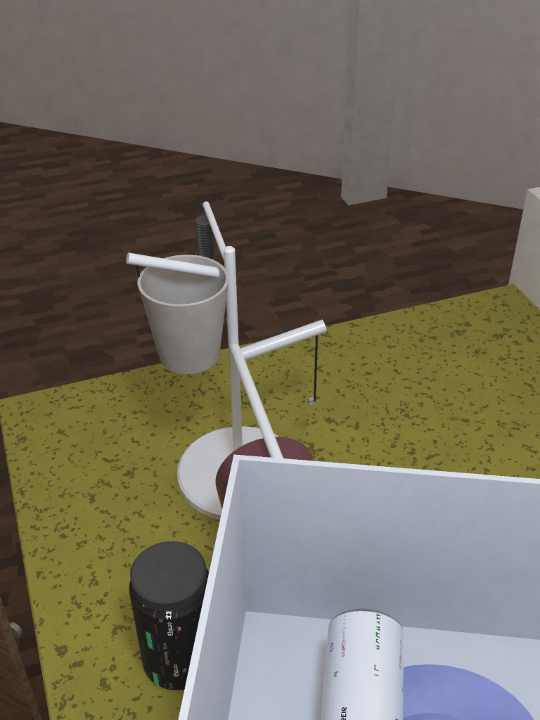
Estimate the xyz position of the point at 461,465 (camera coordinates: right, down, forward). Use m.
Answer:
(0.227, 0.125, 1.027)

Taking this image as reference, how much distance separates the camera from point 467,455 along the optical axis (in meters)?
1.039

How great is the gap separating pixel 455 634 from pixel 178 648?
27.6cm

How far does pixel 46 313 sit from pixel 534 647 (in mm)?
2234

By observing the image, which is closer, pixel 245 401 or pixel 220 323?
pixel 220 323

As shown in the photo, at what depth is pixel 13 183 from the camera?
3480 millimetres

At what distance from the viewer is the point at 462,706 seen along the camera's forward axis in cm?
74.6

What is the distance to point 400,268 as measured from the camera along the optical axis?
9.794 ft

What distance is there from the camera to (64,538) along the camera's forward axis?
3.109 ft

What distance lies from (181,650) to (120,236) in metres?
2.543

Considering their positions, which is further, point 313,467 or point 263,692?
point 263,692

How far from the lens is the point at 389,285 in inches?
114.32

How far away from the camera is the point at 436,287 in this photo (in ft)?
9.488

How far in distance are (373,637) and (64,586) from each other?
347mm

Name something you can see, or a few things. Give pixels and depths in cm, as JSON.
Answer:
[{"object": "jar", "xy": [167, 609], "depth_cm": 72.6}]

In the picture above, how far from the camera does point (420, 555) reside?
0.783 meters

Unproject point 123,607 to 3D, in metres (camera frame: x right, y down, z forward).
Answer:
(-0.149, 0.250, 0.879)

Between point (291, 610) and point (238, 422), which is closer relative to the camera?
point (291, 610)
